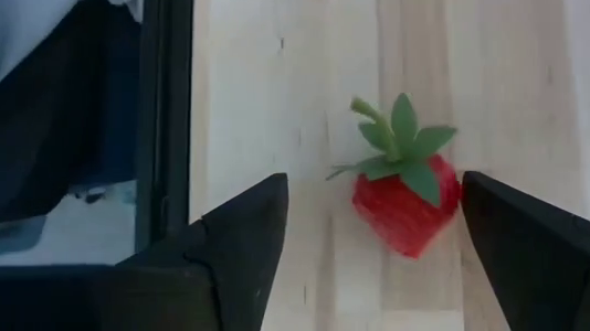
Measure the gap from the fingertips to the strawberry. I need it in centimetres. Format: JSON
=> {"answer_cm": 1.1}
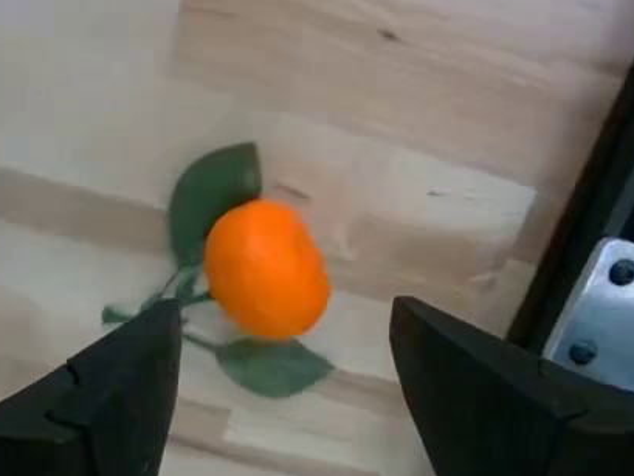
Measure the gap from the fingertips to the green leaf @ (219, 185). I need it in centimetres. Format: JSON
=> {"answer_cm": 7.8}
